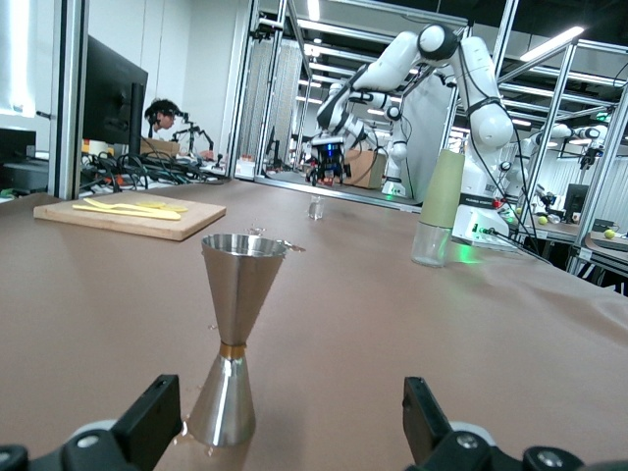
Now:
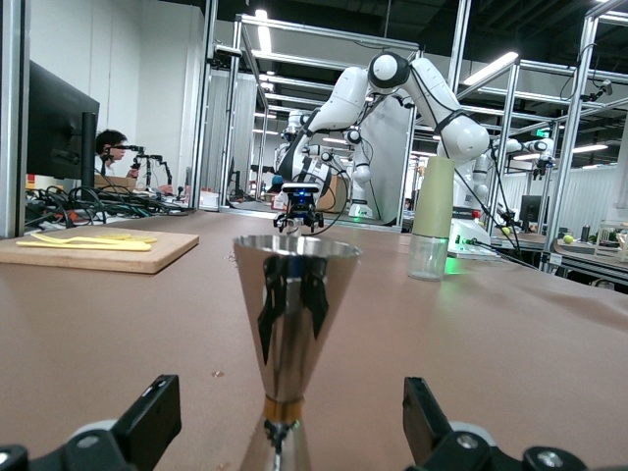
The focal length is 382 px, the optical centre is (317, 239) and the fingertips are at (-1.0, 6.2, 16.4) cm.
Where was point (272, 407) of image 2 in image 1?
[225, 348]
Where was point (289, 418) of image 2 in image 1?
[235, 356]
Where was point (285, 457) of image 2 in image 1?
[230, 381]
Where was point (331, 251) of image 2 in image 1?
[269, 250]
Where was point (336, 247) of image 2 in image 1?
[273, 246]
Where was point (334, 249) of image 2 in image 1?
[271, 248]
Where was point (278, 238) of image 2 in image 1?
[235, 238]
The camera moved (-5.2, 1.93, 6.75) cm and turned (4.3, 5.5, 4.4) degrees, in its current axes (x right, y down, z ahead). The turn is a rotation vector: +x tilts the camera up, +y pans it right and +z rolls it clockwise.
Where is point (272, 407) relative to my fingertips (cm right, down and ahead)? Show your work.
Match in image 1: (225, 348)
Lens distortion: small
Without the rotation = (225, 348) rotated by (-4.3, -5.5, -4.4) degrees = (193, 392)
Shift in x = 193 - 272 = -79 px
Pixels from centre = 193 - 317 = -124 px
Depth = (focal length * move right - pixels from centre * move ahead) / shift = (382 * (-5.2) - (-124) * 6.75) / (-79) = (-1986.4 - (-837)) / (-79) = -1149.4 / (-79) = 14.5 cm
Right of the camera = (x - centre x) * depth / focal length = (272 - 317) * 14.5 / 382 = -1.7 cm
Down from the camera = (y - centre y) * depth / focal length = (407 - 239) * 14.5 / 382 = 6.4 cm
From the fingertips = (right, down, depth) - fingertips = (-1.7, 6.4, 14.5) - (-1.0, 6.2, 16.4) = (-0.7, 0.2, -1.9) cm
Between the fingers? yes
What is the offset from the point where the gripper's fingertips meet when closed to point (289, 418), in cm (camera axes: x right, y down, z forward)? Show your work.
Match in image 1: (235, 356)
Lens distortion: small
Without the rotation = (235, 356) rotated by (-4.3, -5.5, -4.4) degrees = (204, 399)
Shift in x = 204 - 289 = -85 px
Pixels from centre = 204 - 317 = -113 px
Depth = (focal length * move right - pixels from centre * move ahead) / shift = (382 * (-5.2) - (-113) * 6.75) / (-85) = (-1986.4 - (-762.75)) / (-85) = -1223.65 / (-85) = 14.4 cm
Right of the camera = (x - centre x) * depth / focal length = (289 - 317) * 14.4 / 382 = -1.1 cm
Down from the camera = (y - centre y) * depth / focal length = (418 - 239) * 14.4 / 382 = 6.7 cm
From the fingertips = (right, down, depth) - fingertips = (-1.1, 6.7, 14.4) - (-1.0, 6.2, 16.4) = (-0.1, 0.5, -2.0) cm
Between the fingers? yes
